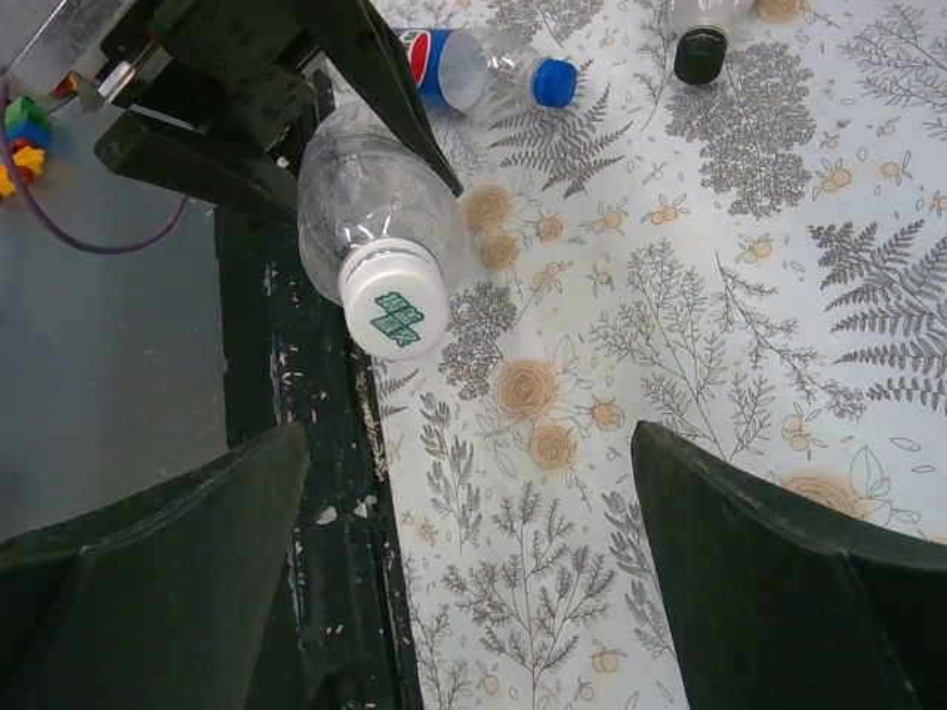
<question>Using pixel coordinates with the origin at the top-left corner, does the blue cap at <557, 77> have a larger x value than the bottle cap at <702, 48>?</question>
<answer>no</answer>
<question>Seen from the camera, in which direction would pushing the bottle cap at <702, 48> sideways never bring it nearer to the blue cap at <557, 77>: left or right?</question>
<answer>right</answer>
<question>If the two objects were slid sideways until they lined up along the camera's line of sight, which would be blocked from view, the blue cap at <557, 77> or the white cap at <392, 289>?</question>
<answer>the blue cap</answer>
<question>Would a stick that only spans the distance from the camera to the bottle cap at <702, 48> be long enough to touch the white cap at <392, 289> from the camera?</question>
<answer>yes</answer>
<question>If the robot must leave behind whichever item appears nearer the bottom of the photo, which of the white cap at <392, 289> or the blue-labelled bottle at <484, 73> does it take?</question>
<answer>the blue-labelled bottle</answer>
